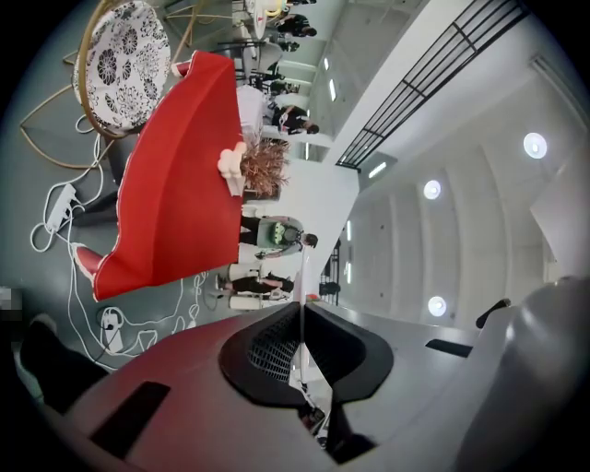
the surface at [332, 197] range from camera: 13 ft
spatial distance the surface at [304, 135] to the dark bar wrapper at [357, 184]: not found
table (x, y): [174, 204]
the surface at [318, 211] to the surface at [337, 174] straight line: 5 ft
